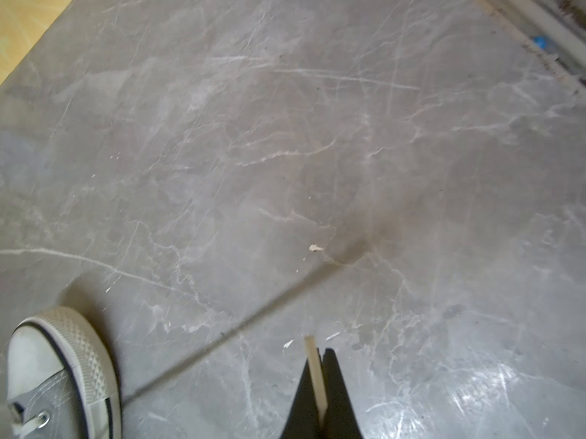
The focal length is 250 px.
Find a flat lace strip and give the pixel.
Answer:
[316,374]

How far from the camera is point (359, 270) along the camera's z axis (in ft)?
0.555

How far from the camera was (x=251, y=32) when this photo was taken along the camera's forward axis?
0.230 meters

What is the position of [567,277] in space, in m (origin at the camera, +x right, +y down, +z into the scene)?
(0.156, 0.031, 0.125)

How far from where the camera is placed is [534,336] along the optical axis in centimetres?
12.8

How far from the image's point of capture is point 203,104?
0.240 m

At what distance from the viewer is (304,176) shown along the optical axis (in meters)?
0.193

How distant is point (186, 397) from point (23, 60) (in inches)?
17.98

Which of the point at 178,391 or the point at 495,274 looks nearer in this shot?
the point at 495,274

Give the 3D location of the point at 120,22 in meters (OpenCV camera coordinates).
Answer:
(-0.194, -0.209, 0.302)

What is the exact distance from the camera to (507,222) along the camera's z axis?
5.47 inches

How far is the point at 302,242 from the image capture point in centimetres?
18.7

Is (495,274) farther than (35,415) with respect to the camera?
No

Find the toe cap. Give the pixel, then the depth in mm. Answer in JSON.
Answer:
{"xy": [33, 359], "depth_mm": 214}

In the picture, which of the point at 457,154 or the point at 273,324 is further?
the point at 273,324

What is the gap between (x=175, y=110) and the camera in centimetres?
25.3

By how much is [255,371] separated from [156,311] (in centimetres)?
10.5

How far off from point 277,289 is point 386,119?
0.144m

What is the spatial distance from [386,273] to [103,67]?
1.199 feet
